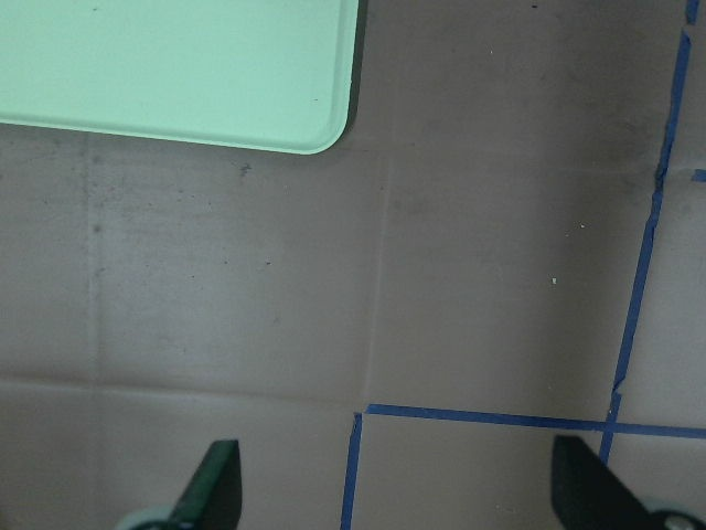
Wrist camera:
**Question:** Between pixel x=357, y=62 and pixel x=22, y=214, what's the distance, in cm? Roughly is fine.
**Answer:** About 31 centimeters.

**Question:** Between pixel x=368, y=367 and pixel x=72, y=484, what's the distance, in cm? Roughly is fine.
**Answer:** About 30 centimeters.

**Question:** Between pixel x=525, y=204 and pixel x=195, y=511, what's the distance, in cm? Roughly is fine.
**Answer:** About 39 centimeters.

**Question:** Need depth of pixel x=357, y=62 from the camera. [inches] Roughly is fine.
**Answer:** Approximately 16 inches.

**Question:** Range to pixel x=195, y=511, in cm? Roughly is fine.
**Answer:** I'd say 11 centimeters.

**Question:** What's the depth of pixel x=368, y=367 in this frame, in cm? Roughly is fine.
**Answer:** I'd say 46 centimeters.

